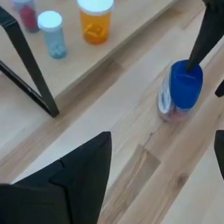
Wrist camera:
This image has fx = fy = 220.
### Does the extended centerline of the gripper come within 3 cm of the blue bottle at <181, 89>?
No.

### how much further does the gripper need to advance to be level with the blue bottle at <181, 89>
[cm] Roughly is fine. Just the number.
17

